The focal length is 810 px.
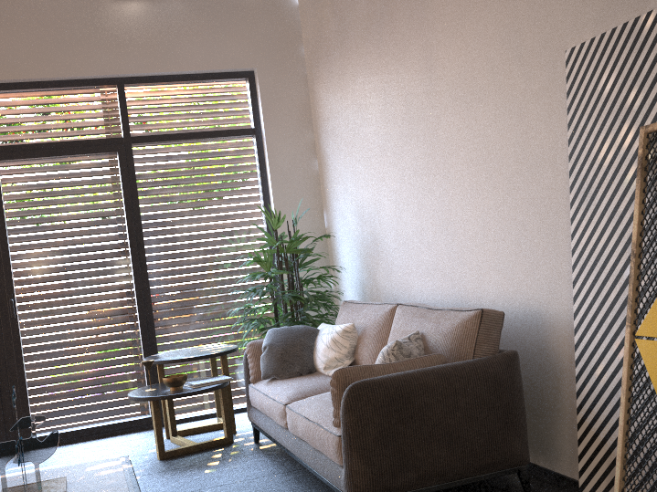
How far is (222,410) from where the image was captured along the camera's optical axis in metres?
5.75

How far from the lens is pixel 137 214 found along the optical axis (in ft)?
22.0

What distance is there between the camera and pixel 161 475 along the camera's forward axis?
5.08 metres

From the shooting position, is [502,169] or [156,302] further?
[156,302]

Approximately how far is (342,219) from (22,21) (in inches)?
117

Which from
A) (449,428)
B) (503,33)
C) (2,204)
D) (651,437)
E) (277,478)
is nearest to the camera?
(651,437)

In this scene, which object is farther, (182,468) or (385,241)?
(385,241)

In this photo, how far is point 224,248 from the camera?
22.9ft

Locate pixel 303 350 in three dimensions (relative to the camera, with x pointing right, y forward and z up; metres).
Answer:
(-0.16, 5.27, -0.69)

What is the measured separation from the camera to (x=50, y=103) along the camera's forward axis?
21.6 ft

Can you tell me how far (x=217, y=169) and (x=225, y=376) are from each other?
6.49 ft

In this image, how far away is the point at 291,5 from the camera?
706 centimetres

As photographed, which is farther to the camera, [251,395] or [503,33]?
[251,395]

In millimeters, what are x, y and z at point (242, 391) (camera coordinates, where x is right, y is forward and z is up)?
(-742, 6962, -1256)

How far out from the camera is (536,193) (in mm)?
3874

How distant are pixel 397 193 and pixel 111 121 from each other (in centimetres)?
268

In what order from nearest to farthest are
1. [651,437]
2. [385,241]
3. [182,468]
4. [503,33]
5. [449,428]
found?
[651,437] < [449,428] < [503,33] < [182,468] < [385,241]

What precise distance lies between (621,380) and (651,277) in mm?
451

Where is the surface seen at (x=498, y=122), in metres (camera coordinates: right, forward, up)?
(0.87, 4.14, 0.63)

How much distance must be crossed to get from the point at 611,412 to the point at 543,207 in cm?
104

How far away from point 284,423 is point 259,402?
58 centimetres

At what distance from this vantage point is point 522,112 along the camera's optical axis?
3.92m

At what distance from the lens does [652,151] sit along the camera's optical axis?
3.01 m
